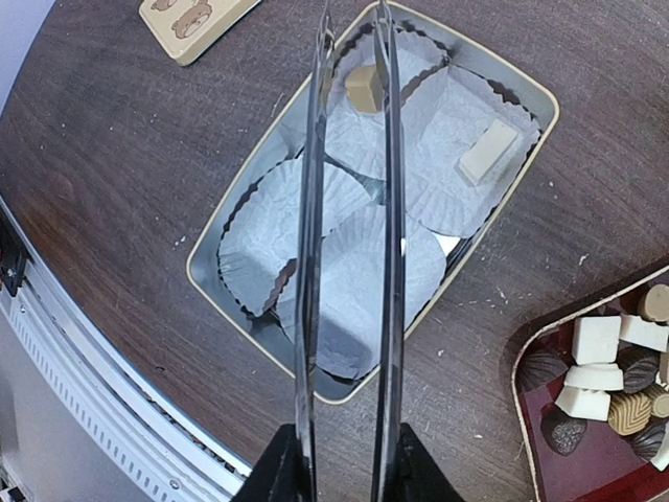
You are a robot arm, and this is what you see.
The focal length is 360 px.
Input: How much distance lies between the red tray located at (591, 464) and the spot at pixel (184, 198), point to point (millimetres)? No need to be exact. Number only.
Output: 350
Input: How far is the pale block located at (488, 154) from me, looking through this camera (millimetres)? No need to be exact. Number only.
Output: 171
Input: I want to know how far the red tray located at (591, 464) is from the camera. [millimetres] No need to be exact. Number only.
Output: 168
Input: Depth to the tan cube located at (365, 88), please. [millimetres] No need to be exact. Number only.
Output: 185
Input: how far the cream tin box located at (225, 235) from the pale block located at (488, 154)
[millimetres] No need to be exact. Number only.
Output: 155
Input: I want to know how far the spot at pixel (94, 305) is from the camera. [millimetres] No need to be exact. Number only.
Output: 271
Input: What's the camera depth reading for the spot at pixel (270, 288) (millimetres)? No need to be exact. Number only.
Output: 209
